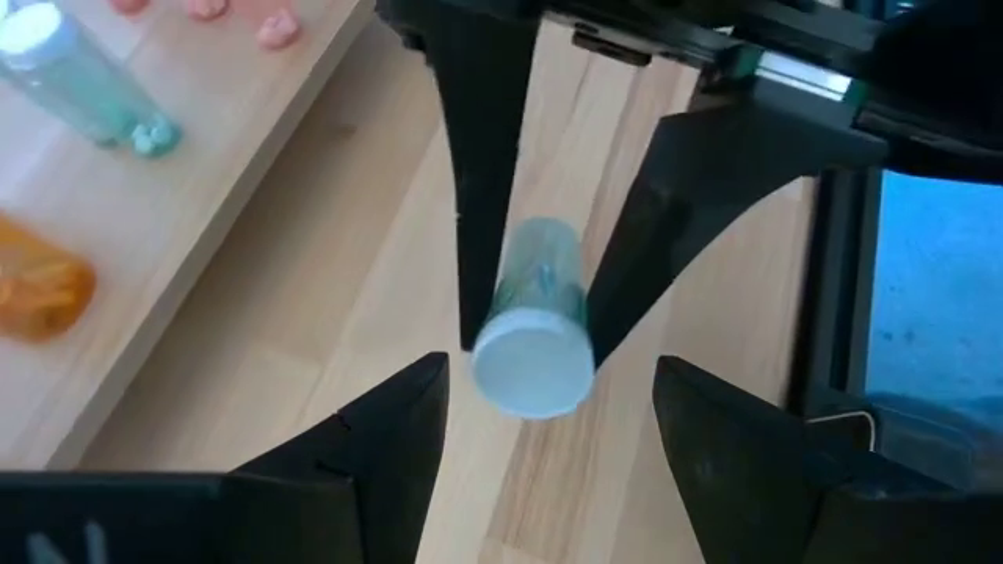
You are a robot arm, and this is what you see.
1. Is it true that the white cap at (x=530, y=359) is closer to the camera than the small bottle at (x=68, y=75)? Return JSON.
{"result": "yes"}
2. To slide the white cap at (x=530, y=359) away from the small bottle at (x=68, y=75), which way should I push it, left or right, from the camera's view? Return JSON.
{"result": "right"}
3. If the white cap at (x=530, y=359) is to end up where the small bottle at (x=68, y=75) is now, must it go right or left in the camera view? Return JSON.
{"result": "left"}
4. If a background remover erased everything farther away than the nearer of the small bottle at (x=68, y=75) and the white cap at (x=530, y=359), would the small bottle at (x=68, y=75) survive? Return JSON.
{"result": "no"}
